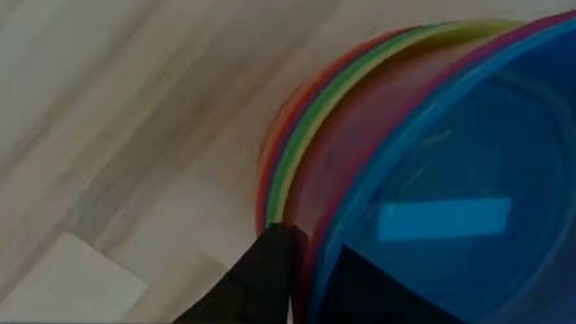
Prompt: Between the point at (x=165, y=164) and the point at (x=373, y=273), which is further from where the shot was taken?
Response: The point at (x=165, y=164)

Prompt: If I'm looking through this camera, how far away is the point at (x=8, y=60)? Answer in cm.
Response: Approximately 14 centimeters

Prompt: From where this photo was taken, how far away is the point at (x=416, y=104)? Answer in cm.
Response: Approximately 8 centimeters

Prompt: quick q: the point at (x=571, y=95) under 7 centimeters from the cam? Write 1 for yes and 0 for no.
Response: 0

